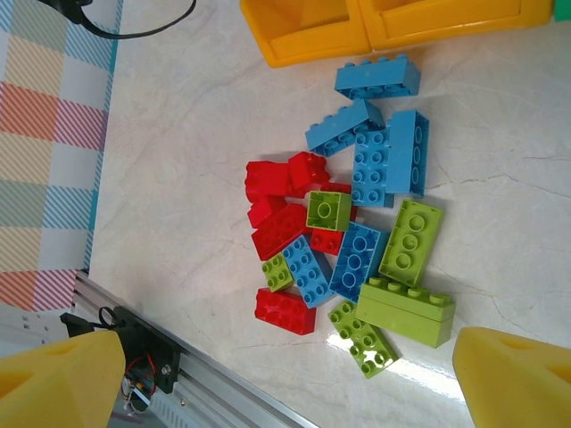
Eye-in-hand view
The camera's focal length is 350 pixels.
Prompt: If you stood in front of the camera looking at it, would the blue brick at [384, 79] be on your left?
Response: yes

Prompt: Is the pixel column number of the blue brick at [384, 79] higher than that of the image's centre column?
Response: yes

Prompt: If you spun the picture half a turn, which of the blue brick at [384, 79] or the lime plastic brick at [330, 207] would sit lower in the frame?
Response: the blue brick

